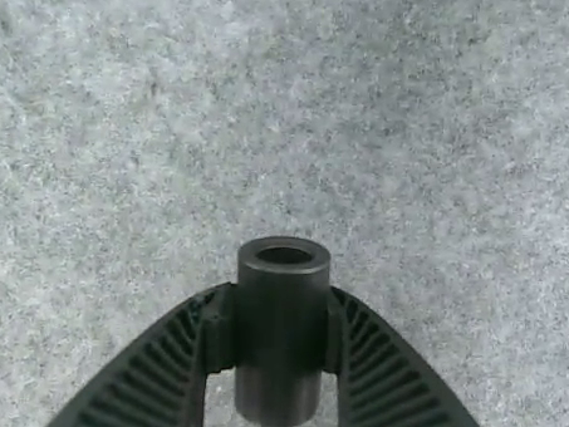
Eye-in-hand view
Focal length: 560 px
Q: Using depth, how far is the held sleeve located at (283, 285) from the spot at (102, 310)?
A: 6.7 inches.
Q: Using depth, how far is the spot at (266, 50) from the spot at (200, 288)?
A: 4.4 inches.
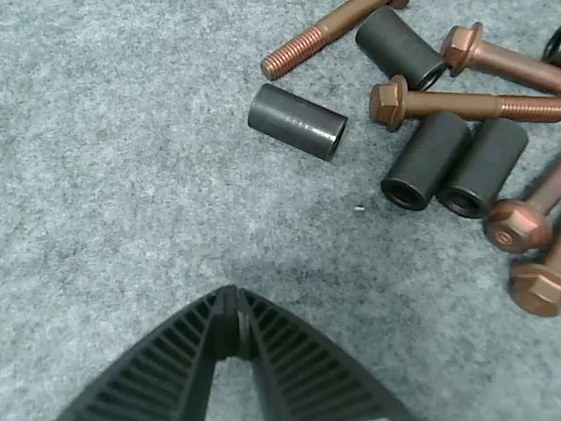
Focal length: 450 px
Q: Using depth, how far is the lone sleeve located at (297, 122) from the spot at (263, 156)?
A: 0.8 inches.
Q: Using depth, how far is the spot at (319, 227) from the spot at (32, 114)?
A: 4.9 inches.
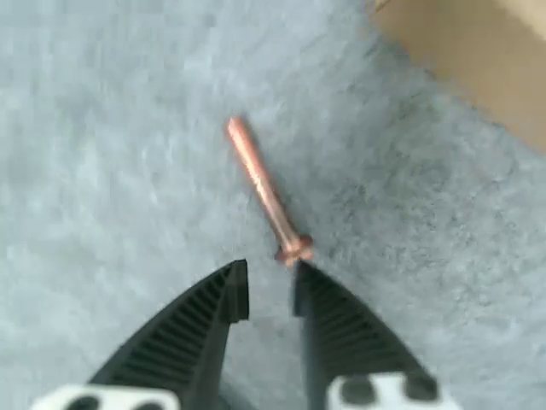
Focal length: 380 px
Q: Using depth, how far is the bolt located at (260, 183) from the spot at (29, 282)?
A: 4.5 inches.
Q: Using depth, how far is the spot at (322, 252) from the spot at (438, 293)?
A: 2.8 inches.
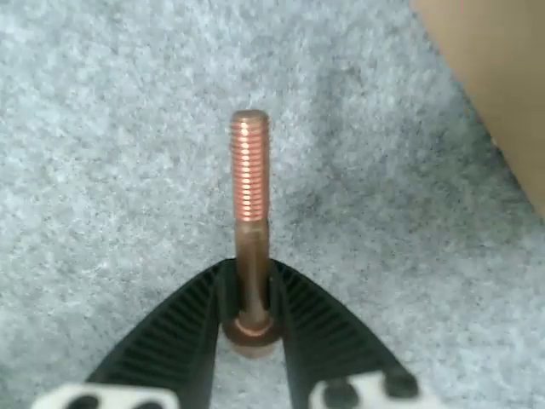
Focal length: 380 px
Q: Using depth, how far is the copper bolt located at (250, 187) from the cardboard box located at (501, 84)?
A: 2.9 inches.
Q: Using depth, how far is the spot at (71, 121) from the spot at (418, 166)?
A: 5.2 inches.
